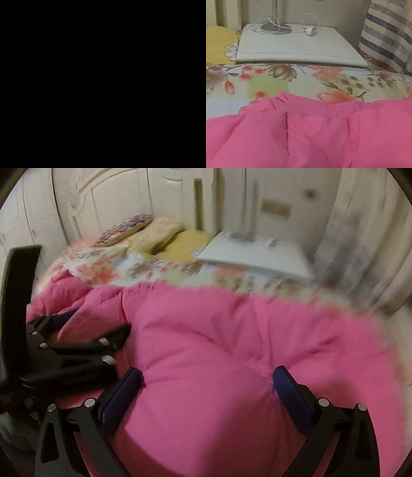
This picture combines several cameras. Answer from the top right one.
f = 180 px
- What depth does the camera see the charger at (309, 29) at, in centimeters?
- about 85 cm
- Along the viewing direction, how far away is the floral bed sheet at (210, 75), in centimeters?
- about 26 cm
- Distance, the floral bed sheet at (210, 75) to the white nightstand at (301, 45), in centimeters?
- about 53 cm
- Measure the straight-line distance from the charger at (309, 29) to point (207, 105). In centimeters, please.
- about 72 cm
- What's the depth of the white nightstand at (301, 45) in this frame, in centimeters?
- about 76 cm
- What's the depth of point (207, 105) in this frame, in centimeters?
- about 21 cm
